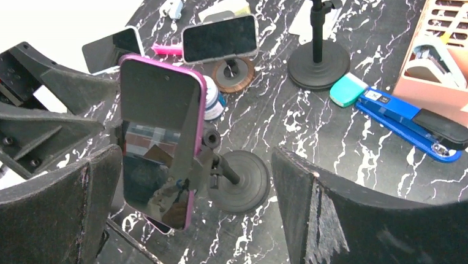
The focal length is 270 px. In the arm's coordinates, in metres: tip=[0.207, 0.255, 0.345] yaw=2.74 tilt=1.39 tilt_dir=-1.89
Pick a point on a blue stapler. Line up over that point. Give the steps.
Blue stapler: pixel (438, 135)
Spot straight below the gripper: (279, 222)
Error right in the picture ≈ 0.228 m
Error up in the picture ≈ 0.090 m
Picture right, in the arm's axes = (cos(yaw), sin(yaw)) = (cos(2.74), sin(2.74)) = (-0.920, 0.391)
Picture up, in the arm's axes = (-sin(yaw), cos(yaw)) = (-0.391, -0.920)
Move = error right × picture right + error up × picture up = 0.228 × (-0.920, 0.391) + 0.090 × (-0.391, -0.920) = (-0.245, 0.006) m
Goal = tip + move = (0.207, 0.255) + (-0.245, 0.006) = (-0.038, 0.261) m
Distance to move = √((-0.245)² + 0.006²) = 0.245 m
Lined up before moving (within 0.02 m)? 0.245 ≥ 0.02, so no
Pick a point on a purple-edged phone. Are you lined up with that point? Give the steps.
Purple-edged phone: pixel (162, 88)
Spot straight below the gripper: (279, 222)
Error right in the picture ≈ -0.027 m
Error up in the picture ≈ 0.051 m
Picture right, in the arm's axes = (cos(yaw), sin(yaw)) = (cos(2.74), sin(2.74)) = (-0.920, 0.391)
Picture up, in the arm's axes = (-sin(yaw), cos(yaw)) = (-0.391, -0.920)
Move = error right × picture right + error up × picture up = -0.027 × (-0.920, 0.391) + 0.051 × (-0.391, -0.920) = (0.005, -0.057) m
Goal = tip + move = (0.207, 0.255) + (0.005, -0.057) = (0.212, 0.198) m
Distance to move = √(0.005² + (-0.057)²) = 0.057 m
Lined up (within 0.02 m)? 0.057 ≥ 0.02, so no
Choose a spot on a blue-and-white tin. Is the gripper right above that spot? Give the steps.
Blue-and-white tin: pixel (216, 104)
Spot straight below the gripper: (279, 222)
Error right in the picture ≈ -0.084 m
Error up in the picture ≈ 0.213 m
Picture right, in the arm's axes = (cos(yaw), sin(yaw)) = (cos(2.74), sin(2.74)) = (-0.920, 0.391)
Picture up, in the arm's axes = (-sin(yaw), cos(yaw)) = (-0.391, -0.920)
Move = error right × picture right + error up × picture up = -0.084 × (-0.920, 0.391) + 0.213 × (-0.391, -0.920) = (-0.006, -0.229) m
Goal = tip + move = (0.207, 0.255) + (-0.006, -0.229) = (0.201, 0.026) m
Distance to move = √((-0.006)² + (-0.229)²) = 0.229 m
Lined up (within 0.02 m)? 0.229 ≥ 0.02, so no
